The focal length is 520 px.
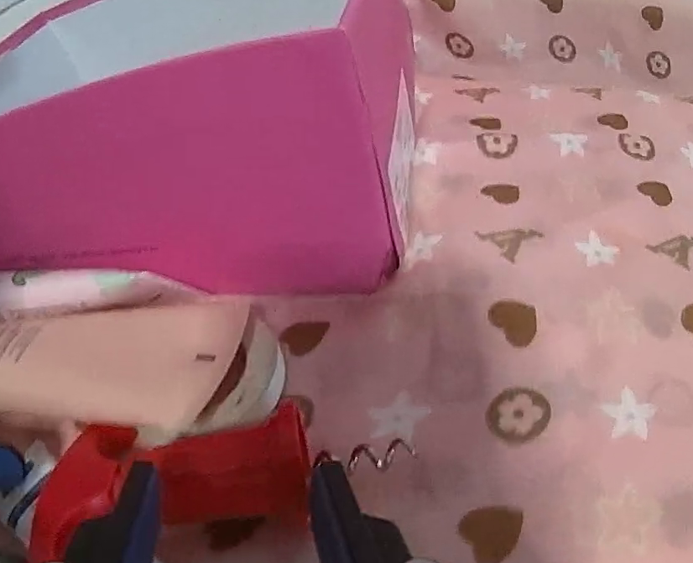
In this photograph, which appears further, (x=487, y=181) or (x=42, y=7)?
(x=42, y=7)

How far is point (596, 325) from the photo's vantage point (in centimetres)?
17.2

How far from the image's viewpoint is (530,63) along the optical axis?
0.336 metres

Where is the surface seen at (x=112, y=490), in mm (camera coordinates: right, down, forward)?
(-65, 58, 125)

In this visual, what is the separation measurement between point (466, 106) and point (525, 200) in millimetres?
104

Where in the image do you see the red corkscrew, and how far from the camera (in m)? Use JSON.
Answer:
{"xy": [228, 471], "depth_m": 0.123}

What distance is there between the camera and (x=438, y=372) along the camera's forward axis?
0.170 m

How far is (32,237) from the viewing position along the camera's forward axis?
20.6cm

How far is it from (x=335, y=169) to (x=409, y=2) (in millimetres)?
244

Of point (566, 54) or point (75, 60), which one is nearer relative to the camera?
point (566, 54)

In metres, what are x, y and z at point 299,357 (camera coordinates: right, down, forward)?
(-0.017, 0.027, 0.186)

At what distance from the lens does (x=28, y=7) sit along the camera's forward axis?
381 millimetres

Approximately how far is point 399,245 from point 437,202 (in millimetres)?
45

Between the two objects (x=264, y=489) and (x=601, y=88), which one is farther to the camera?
(x=601, y=88)

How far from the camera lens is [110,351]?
16.6 centimetres

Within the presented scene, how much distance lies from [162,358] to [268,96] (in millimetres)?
92

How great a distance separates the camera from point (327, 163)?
0.160m

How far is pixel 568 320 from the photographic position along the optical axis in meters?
0.176
